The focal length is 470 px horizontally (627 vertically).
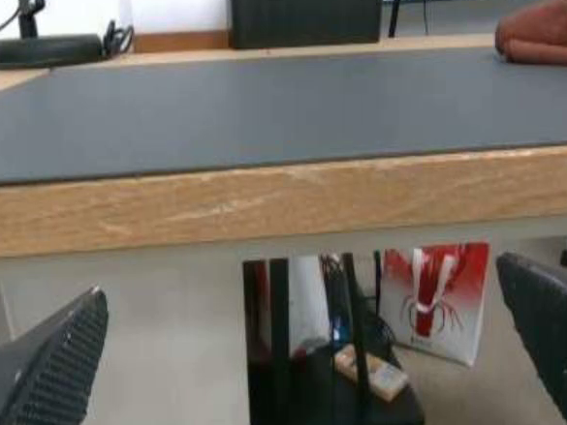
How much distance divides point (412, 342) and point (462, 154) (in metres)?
1.341

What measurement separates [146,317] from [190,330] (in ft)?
0.287

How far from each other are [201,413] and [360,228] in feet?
2.905

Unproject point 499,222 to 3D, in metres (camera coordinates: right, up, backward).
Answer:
(0.089, -0.003, -0.201)

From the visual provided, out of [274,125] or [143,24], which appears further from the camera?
[143,24]

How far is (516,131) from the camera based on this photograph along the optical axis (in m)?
0.218

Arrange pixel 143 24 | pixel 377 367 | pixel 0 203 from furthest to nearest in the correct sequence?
pixel 377 367 → pixel 143 24 → pixel 0 203

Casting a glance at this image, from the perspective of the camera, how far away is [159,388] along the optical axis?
963mm

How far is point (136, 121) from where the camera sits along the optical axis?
10.23 inches

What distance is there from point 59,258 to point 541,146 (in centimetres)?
19.5

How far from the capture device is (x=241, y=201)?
18.5 cm

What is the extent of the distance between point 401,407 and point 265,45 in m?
0.722

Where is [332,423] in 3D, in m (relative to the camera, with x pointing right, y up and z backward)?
(0.110, -0.355, -1.058)

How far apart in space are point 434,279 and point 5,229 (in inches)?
52.70

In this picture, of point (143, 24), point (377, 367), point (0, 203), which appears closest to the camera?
point (0, 203)

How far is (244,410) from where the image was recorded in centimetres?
99.7

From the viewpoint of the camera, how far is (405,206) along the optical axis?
0.194 m

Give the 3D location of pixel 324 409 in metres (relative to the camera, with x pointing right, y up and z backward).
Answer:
(0.094, -0.341, -1.093)

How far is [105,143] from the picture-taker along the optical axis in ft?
0.719

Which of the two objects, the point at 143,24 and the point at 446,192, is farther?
the point at 143,24

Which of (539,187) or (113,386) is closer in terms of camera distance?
(539,187)

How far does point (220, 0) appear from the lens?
764mm

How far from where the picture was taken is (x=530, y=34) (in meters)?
0.401
